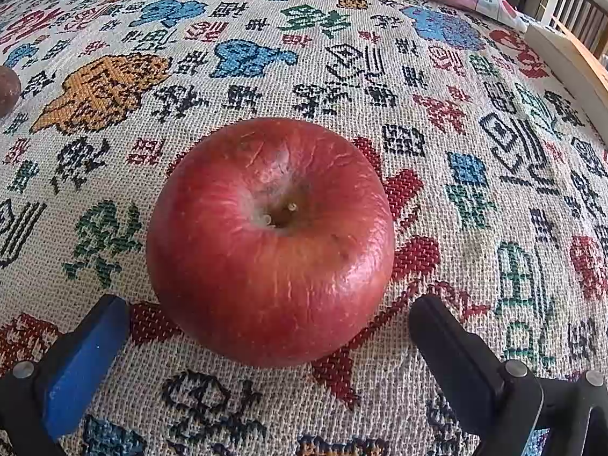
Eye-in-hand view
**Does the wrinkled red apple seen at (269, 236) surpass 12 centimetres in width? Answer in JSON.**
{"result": false}

